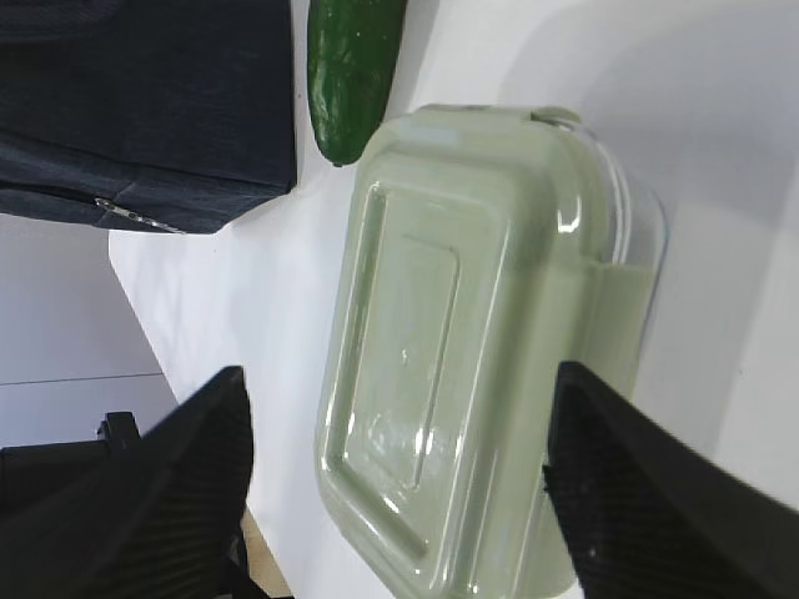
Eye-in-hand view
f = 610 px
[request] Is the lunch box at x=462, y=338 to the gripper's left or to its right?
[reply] right
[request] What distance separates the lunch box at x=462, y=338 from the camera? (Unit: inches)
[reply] roughly 6.4 inches
